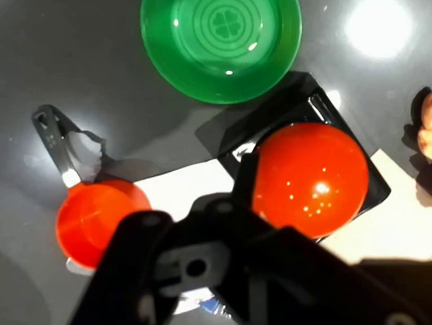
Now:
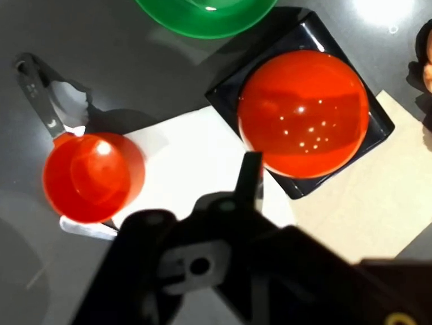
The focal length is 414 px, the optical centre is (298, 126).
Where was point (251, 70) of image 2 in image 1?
[260, 136]
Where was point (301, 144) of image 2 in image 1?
[305, 209]
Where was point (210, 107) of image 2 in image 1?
[218, 161]
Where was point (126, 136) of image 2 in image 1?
[136, 184]
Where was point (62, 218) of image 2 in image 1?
[69, 259]
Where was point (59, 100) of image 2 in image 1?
[74, 149]
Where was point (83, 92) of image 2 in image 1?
[98, 143]
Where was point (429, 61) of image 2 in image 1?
[423, 127]
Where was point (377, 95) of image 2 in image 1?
[373, 155]
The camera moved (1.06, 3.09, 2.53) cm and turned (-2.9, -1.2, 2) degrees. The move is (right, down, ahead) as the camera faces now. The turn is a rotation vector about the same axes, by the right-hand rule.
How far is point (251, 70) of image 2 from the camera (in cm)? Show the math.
In image 1: (260, 136)
Lens distortion: small
Corrected for the turn = (260, 136) rotated by (2.9, 1.2, -2) degrees = (269, 116)
Disparity in y = 116 - 70 = 46 px
Pixels from centre = 116 - 126 = -10 px
Depth = (focal length * move down - pixels from centre * move ahead) / disparity = (414 * 3.09 - (-10) * 2.53) / 46 = (1279.26 - (-25.3)) / 46 = 1304.56 / 46 = 28.4 cm
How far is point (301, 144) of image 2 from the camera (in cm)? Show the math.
In image 1: (305, 209)
Lens distortion: small
Corrected for the turn = (305, 209) rotated by (2.9, 1.2, -2) degrees = (316, 187)
Disparity in y = 187 - 144 = 43 px
Pixels from centre = 187 - 126 = 61 px
Depth = (focal length * move down - pixels from centre * move ahead) / disparity = (414 * 3.09 - 61 * 2.53) / 43 = (1279.26 - 154.33) / 43 = 1124.93 / 43 = 26.2 cm
